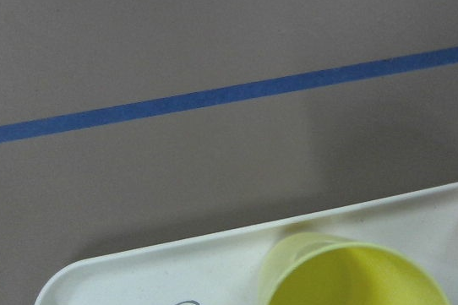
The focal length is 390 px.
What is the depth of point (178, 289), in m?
0.222
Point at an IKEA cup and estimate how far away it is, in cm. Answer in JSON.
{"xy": [319, 280], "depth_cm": 22.2}
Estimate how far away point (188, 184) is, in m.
0.229
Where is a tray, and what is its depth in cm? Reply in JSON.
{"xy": [195, 282], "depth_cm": 22.2}
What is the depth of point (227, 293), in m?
0.222
